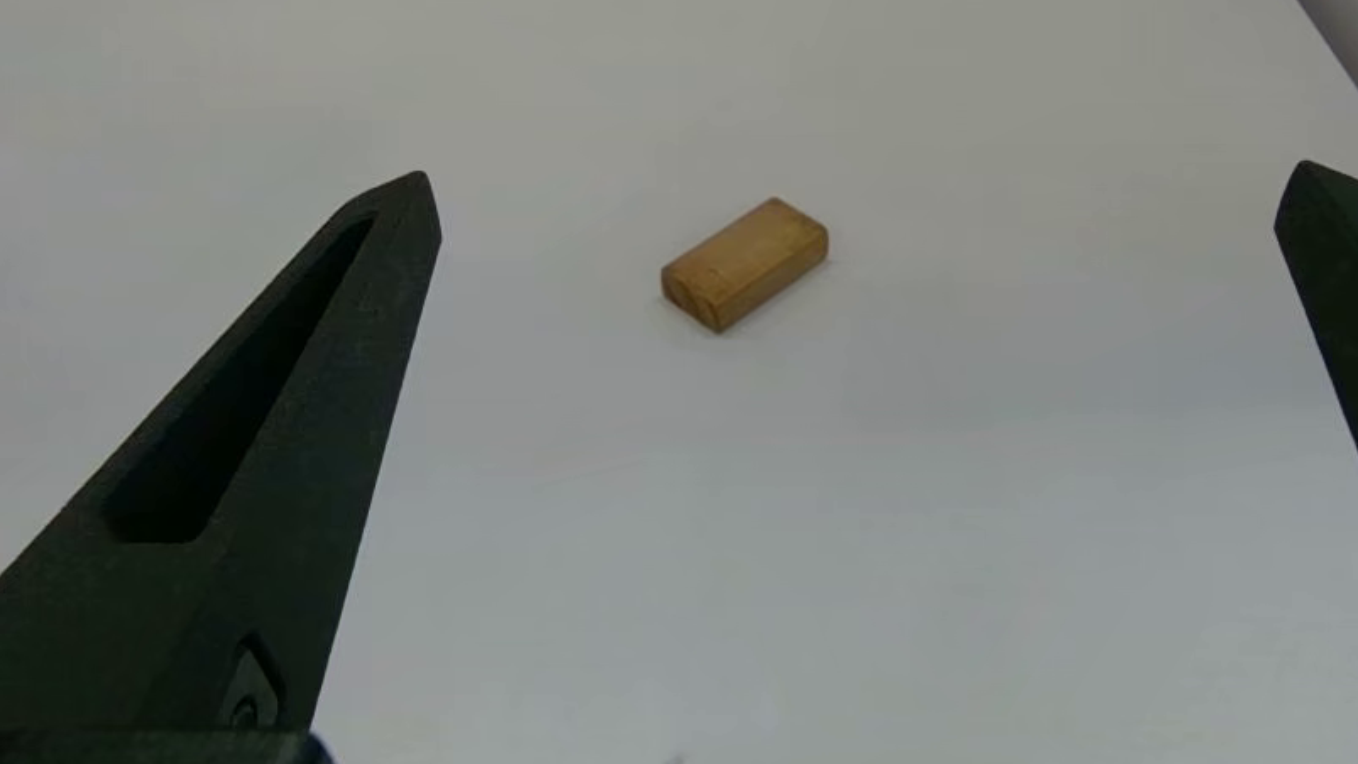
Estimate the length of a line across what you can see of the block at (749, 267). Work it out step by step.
True size ~ 3.1 cm
Endpoints: (722, 228), (770, 298)
Apparent size = sqrt((770 - 722)**2 + (298 - 228)**2) = 85 px
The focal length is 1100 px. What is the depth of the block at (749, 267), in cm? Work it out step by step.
Distance = focal length * true size / apparent size = 1100 * 3.1 / 85 = 40.1 cm
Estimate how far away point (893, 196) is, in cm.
43.9
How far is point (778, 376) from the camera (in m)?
0.364
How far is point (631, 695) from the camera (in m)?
0.279
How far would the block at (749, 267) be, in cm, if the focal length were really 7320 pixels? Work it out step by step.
Distance = focal length * true size / apparent size = 7320 * 3.1 / 85 = 267.0 cm
